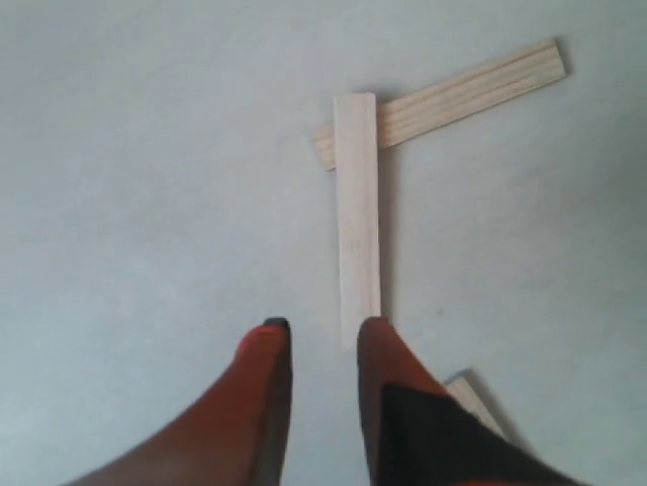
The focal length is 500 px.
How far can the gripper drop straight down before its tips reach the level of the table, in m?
The drop is 0.096 meters.
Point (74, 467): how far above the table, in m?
Its height is 0.000 meters.
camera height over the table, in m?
It's 0.216 meters up.
